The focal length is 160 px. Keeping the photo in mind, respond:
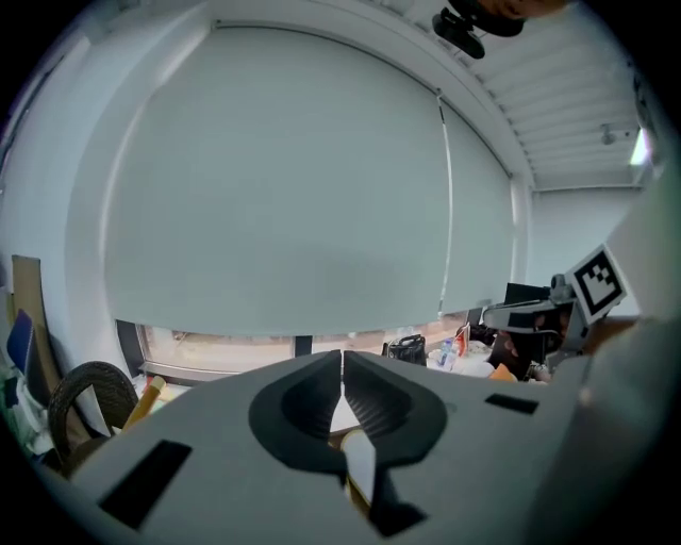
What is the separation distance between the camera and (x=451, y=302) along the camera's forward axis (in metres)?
0.990

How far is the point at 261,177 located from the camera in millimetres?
509

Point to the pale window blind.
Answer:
[288, 202]

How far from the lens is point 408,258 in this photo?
780 millimetres

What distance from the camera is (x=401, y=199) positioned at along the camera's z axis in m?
0.734

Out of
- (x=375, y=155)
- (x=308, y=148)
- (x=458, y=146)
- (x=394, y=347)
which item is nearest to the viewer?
(x=308, y=148)

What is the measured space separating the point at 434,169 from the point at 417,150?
16.4 centimetres

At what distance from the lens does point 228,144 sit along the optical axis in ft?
1.453

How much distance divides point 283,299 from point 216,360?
640 mm

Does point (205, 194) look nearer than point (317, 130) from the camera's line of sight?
Yes

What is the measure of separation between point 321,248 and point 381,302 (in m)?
0.383

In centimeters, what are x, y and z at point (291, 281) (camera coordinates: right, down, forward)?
(-18.3, 3.6, 59.0)

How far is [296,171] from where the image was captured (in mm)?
551

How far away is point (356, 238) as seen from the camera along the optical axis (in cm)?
66.8

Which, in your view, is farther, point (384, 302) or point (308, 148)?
point (384, 302)

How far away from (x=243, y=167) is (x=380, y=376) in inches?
27.87

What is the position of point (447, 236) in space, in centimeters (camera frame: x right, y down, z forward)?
(67.7, -22.1, 88.9)

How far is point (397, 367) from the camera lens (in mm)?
73
